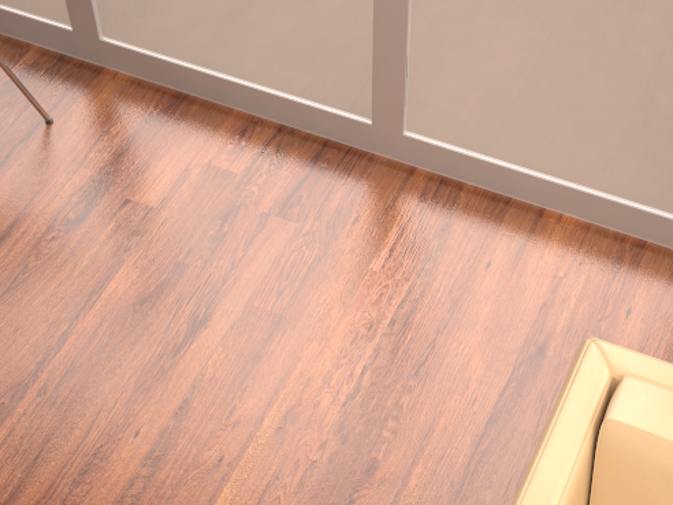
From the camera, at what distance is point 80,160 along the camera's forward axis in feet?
11.9

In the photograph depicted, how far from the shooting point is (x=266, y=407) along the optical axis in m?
3.04

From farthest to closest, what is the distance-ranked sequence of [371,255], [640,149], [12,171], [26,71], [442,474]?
[26,71], [12,171], [371,255], [640,149], [442,474]

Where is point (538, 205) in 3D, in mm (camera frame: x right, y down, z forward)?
(578, -131, 3483)

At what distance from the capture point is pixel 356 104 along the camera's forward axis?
351 cm

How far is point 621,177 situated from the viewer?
3.26m

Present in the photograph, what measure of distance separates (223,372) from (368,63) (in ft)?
3.12

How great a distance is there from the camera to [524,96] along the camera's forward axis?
3.21 metres

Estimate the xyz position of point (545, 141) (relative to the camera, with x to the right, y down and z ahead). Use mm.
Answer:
(563, -296, 3293)

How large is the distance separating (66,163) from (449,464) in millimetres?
1504

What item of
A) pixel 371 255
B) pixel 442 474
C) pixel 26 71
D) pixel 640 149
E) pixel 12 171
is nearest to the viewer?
pixel 442 474

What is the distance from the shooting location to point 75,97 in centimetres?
381

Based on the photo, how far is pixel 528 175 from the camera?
11.1 feet

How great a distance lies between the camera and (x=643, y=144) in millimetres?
3150

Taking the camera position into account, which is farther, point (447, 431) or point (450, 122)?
point (450, 122)

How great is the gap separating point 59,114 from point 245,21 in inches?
27.6

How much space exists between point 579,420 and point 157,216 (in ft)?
5.70

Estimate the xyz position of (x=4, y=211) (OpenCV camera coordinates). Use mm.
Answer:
(-955, -116, 3497)

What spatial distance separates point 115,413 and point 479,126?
4.12 feet

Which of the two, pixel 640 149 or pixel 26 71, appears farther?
pixel 26 71

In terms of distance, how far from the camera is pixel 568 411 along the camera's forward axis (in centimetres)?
207

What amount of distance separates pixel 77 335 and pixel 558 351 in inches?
50.0
